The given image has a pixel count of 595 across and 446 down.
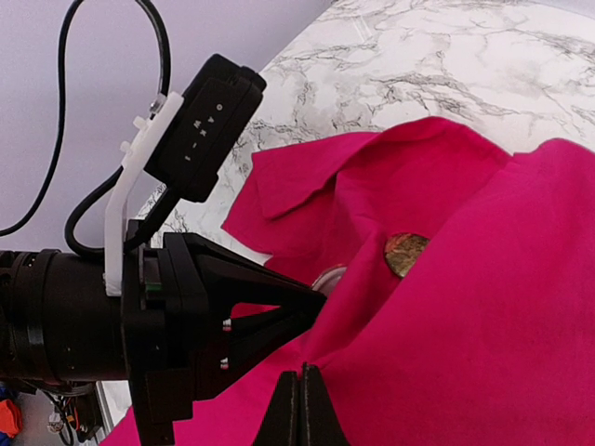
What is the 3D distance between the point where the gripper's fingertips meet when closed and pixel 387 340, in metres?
0.049

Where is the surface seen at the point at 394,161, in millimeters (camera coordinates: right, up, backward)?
(83, 47, -241)

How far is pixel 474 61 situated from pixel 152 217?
30.9 centimetres

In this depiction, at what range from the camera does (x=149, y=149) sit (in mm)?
94

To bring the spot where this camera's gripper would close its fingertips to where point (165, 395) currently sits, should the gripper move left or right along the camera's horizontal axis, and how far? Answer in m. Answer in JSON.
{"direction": "left", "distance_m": 0.041}

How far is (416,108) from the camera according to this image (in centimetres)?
26.4

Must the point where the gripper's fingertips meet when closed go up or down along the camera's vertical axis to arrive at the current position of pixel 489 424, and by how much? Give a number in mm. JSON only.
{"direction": "down", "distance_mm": 40}

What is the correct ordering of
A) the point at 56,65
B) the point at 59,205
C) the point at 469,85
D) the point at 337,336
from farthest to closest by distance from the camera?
the point at 59,205 > the point at 56,65 > the point at 469,85 > the point at 337,336

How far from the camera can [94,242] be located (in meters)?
0.498

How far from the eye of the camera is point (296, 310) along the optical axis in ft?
0.530

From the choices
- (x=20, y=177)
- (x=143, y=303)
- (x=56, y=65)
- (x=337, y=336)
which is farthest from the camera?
(x=20, y=177)

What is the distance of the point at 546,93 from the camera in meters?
0.196

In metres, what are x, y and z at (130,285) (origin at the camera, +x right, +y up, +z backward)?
(-0.052, -0.021, -0.094)

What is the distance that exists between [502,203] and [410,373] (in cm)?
9.3

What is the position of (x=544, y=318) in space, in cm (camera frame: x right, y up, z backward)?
(12.0, -4.6, -11.3)

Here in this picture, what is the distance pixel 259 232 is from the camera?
0.293m

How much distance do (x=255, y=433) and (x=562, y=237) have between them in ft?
0.775

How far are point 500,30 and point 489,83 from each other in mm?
92

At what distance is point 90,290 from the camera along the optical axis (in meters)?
0.101

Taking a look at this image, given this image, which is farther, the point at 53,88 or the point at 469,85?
the point at 53,88

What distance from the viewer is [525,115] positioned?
20.2cm

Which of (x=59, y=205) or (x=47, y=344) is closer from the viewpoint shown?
(x=47, y=344)

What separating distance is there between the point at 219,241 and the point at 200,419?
0.175m

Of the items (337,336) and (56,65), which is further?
(56,65)

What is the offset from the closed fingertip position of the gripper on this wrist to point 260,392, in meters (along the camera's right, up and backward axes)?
(-0.023, -0.078, -0.125)

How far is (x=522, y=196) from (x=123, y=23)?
50.5cm

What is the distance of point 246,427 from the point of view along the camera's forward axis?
0.681 feet
